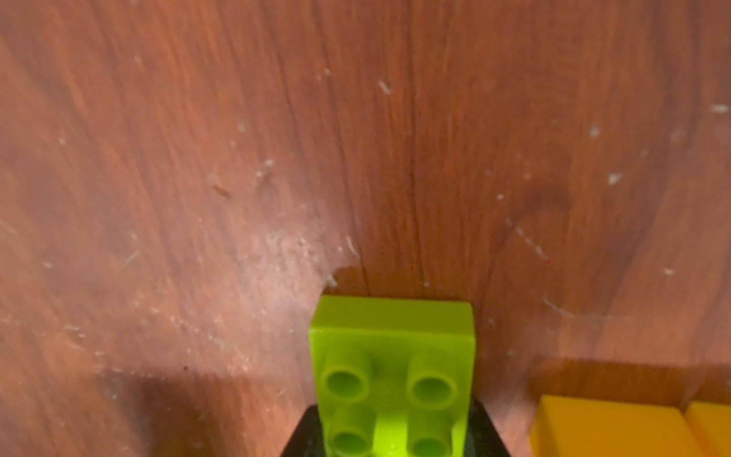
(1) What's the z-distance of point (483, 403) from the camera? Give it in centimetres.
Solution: approximately 9.4 centimetres
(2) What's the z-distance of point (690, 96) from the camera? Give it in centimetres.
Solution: approximately 5.6 centimetres
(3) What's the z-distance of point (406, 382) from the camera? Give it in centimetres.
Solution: approximately 7.8 centimetres
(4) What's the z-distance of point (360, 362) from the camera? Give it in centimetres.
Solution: approximately 7.6 centimetres
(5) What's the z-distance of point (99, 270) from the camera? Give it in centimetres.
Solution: approximately 8.9 centimetres
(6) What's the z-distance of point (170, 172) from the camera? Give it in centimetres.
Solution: approximately 7.5 centimetres
